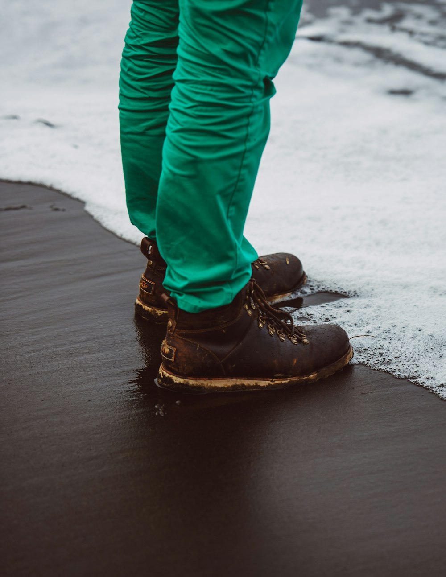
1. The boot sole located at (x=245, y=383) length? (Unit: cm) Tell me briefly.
Roughly 29 cm.
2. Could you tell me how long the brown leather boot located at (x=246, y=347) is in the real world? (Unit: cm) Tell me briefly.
I'd say 28 cm.
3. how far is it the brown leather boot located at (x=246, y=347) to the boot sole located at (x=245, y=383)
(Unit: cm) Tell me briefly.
Roughly 6 cm.
